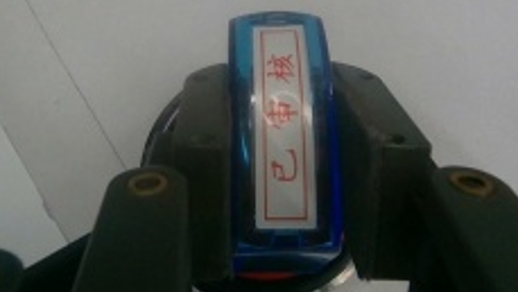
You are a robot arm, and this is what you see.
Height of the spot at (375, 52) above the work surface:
0.0 cm.
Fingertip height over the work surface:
4.5 cm.
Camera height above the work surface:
15.0 cm.
